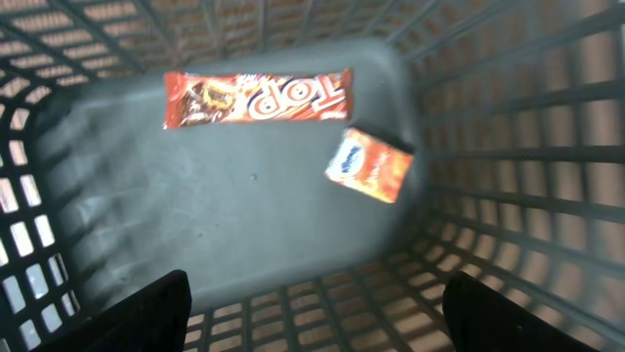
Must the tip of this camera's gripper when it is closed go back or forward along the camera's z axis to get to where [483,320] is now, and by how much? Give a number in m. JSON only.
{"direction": "back", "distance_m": 0.022}

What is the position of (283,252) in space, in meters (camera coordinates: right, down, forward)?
(-0.032, 0.078, 0.328)

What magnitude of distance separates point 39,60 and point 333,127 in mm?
239

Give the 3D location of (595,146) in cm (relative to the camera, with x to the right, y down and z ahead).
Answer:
(16.2, -1.8, 18.1)

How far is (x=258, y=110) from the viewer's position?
0.973 feet

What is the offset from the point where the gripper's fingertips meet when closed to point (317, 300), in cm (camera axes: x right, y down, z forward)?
(0.4, 8.0, 19.6)

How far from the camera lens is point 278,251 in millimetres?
327

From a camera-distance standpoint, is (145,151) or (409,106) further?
(409,106)

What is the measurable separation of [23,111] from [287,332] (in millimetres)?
282

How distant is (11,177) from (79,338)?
27.1cm

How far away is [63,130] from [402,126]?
0.326 m

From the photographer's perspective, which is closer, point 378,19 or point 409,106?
point 378,19

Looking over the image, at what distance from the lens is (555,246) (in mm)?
216

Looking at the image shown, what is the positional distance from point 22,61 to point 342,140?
25.8 cm

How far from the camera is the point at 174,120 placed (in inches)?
11.41

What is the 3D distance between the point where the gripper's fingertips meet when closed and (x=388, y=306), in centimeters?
19.5

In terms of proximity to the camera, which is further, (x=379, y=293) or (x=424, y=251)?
(x=424, y=251)

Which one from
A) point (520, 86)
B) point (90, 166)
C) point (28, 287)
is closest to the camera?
point (520, 86)

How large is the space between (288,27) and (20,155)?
244mm

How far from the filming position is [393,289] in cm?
28.3

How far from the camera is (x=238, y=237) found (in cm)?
31.9

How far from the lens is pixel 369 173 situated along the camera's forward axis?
31.1cm

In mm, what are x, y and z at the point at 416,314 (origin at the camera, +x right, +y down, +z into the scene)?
(80, 108, 248)

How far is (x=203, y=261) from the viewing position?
31.5 cm

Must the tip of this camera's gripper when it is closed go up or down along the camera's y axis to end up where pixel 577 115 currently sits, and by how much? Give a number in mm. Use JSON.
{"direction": "up", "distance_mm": 70}

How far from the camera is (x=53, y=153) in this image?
280mm

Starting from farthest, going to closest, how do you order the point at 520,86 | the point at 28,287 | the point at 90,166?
1. the point at 90,166
2. the point at 28,287
3. the point at 520,86
